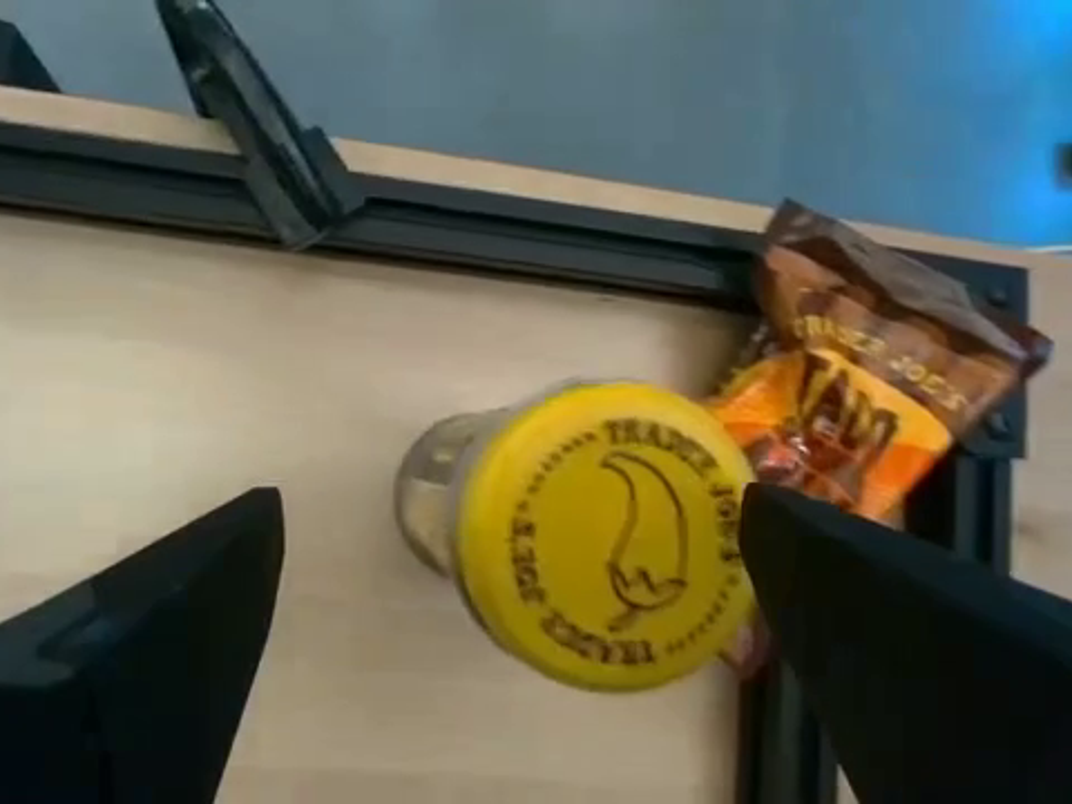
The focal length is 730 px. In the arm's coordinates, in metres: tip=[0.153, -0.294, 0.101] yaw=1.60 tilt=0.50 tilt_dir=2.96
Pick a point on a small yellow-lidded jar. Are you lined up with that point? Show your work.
Small yellow-lidded jar: at (592, 532)
Where the gripper would land: (502, 519)
Gap right in the picture ~ 0.014 m
Gap up in the picture ~ -0.002 m
Picture right, in the arm's axes = (cos(yaw), sin(yaw)) = (cos(1.60), sin(1.60)) = (-0.029, 1.000)
Picture up, in the arm's axes = (-sin(yaw), cos(yaw)) = (-1.000, -0.029)
Move = gap right * picture right + gap up * picture up = 0.014 * (-0.029, 1.000) + (-0.002) * (-1.000, -0.029) = (0.002, 0.014) m
Target = tip + move = (0.153, -0.294) + (0.002, 0.014) = (0.155, -0.280) m
Length of the move = sqrt(0.002**2 + 0.014**2) = 0.014 m
Lined up (within 0.02 m)? 0.014 < 0.02, so yes
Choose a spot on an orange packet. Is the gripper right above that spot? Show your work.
Orange packet: at (852, 383)
Where the gripper would land: (502, 519)
Gap right in the picture ~ 0.113 m
Gap up in the picture ~ 0.034 m
Picture right, in the arm's axes = (cos(yaw), sin(yaw)) = (cos(1.60), sin(1.60)) = (-0.029, 1.000)
Picture up, in the arm's axes = (-sin(yaw), cos(yaw)) = (-1.000, -0.029)
Move = gap right * picture right + gap up * picture up = 0.113 * (-0.029, 1.000) + 0.034 * (-1.000, -0.029) = (-0.037, 0.112) m
Target = tip + move = (0.153, -0.294) + (-0.037, 0.112) = (0.116, -0.182) m
Length of the move = sqrt((-0.037)**2 + 0.112**2) = 0.118 m
Lined up (within 0.02 m)? 0.118 >= 0.02, so no
